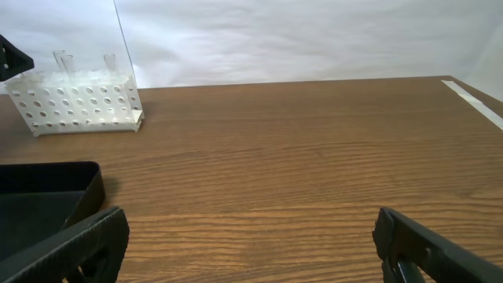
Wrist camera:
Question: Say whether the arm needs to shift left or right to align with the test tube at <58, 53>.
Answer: Left.

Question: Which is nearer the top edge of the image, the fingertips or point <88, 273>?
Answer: The fingertips.

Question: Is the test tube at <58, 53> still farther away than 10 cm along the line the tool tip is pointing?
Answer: Yes.

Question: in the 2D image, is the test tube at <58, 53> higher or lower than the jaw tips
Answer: Higher.

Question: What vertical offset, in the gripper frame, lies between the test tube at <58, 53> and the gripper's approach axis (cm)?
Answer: 1.1 cm up.

